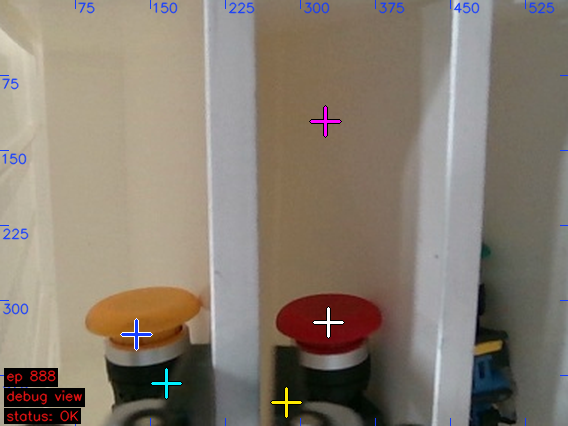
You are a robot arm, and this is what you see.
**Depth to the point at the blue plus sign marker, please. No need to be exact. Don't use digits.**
nineteen centimetres

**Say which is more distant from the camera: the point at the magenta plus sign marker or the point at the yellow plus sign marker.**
the point at the magenta plus sign marker

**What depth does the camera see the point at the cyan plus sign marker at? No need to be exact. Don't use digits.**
nineteen centimetres

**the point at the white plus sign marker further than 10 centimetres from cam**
yes

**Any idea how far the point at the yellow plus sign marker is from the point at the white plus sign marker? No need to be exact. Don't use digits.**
eight centimetres

